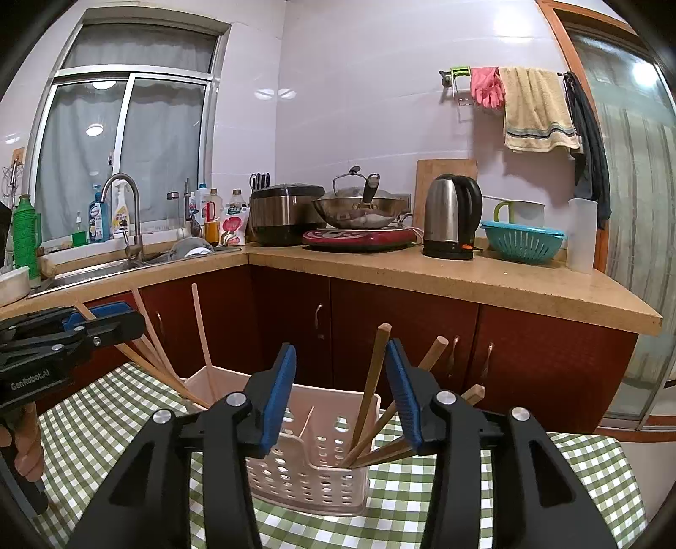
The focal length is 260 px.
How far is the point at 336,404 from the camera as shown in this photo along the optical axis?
0.725 ft

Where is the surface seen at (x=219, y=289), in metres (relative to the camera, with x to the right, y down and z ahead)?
(-0.389, 0.014, 0.778)

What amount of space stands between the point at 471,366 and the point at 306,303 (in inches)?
17.99

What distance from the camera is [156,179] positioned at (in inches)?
43.41

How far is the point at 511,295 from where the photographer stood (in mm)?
378

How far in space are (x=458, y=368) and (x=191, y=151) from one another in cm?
167.8

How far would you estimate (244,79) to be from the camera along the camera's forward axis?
116.8cm

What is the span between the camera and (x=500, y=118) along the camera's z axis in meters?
0.706

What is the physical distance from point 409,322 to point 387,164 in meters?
0.816

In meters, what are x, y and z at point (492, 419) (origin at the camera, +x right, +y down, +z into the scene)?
(0.054, 0.047, 0.070)

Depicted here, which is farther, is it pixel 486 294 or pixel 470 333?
pixel 470 333

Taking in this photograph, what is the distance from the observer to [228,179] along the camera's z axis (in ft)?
4.204

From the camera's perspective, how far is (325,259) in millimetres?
656

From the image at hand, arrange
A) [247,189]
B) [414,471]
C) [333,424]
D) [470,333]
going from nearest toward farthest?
[333,424] → [414,471] → [470,333] → [247,189]

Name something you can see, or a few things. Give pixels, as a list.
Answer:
- basket (312, 459)

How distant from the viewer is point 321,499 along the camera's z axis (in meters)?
0.193

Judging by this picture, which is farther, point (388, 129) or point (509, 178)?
point (388, 129)

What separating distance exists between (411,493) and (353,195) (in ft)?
2.417
